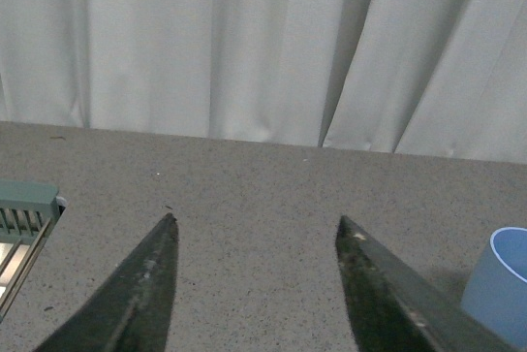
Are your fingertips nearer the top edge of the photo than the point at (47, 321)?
Yes.
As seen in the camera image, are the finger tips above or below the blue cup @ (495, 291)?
Above.
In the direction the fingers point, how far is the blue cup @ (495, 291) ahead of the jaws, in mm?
147 mm.
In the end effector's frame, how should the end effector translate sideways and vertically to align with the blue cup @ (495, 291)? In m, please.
Right: 0.229 m / down: 0.197 m.
